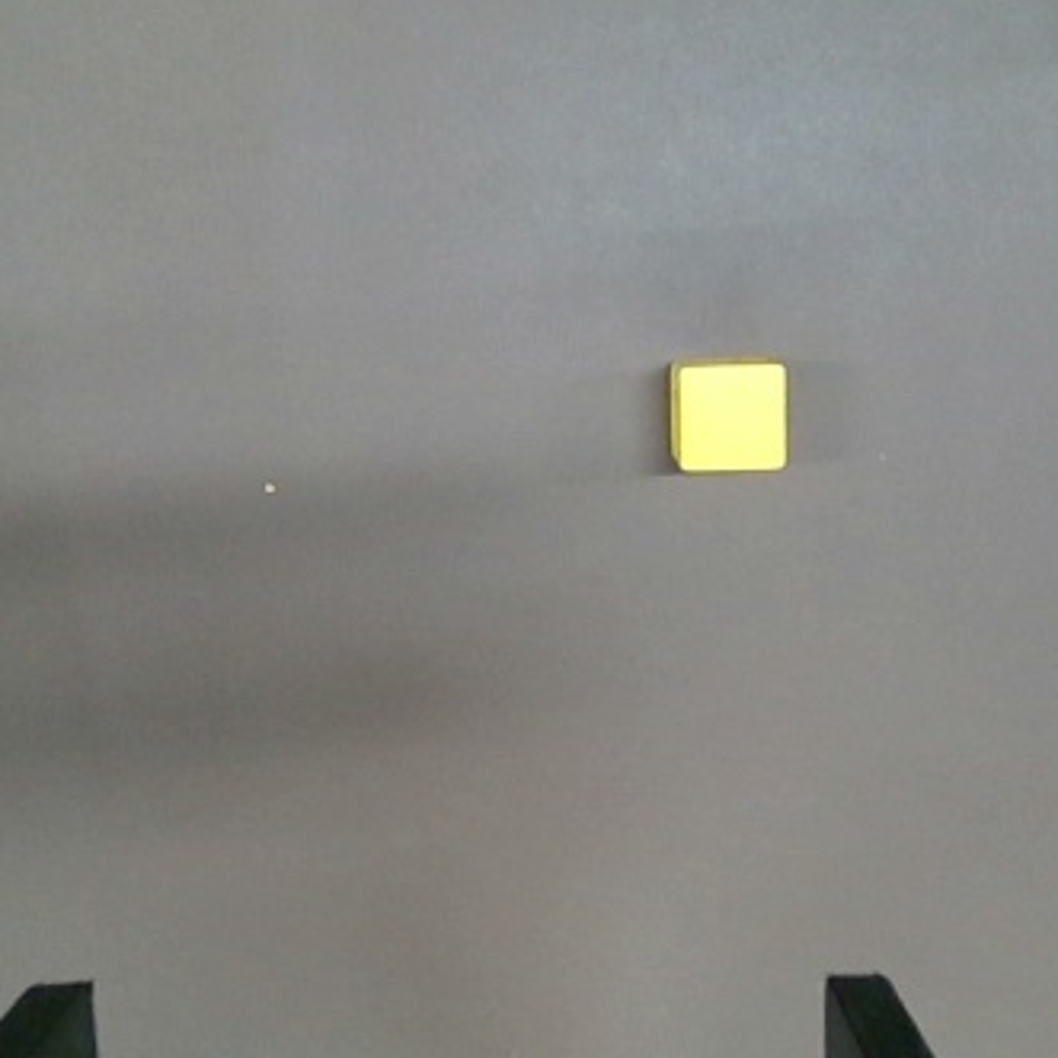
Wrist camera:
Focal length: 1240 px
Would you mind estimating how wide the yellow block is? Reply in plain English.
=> The estimated width of the yellow block is 55 mm.
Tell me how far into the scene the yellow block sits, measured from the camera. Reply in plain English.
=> In camera coordinates, the yellow block has a depth of 579 mm.
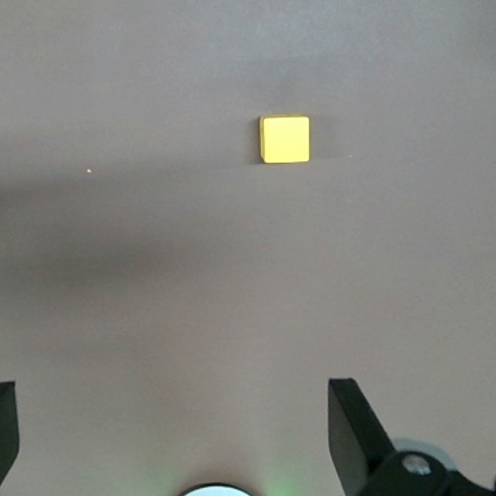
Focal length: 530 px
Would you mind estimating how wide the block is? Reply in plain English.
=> The estimated width of the block is 57 mm.
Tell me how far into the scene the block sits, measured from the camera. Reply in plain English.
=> In camera coordinates, the block has a depth of 579 mm.
